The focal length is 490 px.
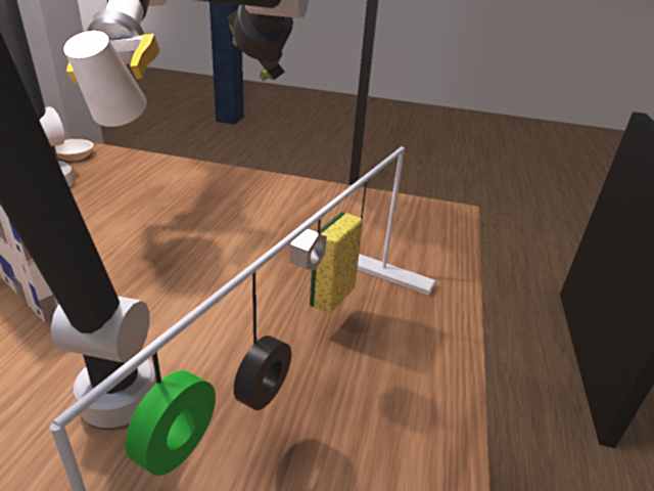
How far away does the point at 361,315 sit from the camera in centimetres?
67.7

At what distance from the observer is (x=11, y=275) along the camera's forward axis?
2.121ft

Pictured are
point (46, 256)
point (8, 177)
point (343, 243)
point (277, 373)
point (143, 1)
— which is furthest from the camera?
point (143, 1)

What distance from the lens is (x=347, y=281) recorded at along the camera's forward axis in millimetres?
622

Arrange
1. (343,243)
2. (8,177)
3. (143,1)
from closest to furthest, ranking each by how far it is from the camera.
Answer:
(8,177) < (343,243) < (143,1)

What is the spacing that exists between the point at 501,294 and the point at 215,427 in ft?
6.584

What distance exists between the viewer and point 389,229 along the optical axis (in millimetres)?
719

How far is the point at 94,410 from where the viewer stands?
0.483 meters

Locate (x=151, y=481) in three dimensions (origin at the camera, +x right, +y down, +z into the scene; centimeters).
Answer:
(-16.2, 21.8, 45.6)

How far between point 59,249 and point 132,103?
1.031 feet

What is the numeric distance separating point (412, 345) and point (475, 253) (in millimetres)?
273

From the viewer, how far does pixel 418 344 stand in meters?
0.636

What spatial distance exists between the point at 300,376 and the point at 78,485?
12.11 inches

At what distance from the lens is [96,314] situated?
432 mm

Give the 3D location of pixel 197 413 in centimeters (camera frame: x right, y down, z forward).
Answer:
(-9.5, 12.3, 36.0)

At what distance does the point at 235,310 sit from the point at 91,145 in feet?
2.031

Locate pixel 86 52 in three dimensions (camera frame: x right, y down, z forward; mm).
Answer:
(-276, -221, 564)

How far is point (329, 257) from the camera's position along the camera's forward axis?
0.563 metres

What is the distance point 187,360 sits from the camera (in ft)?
1.920

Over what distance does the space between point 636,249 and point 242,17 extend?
1.516 m

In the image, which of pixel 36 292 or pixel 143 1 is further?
pixel 143 1

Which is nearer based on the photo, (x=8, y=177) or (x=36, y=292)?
(x=8, y=177)
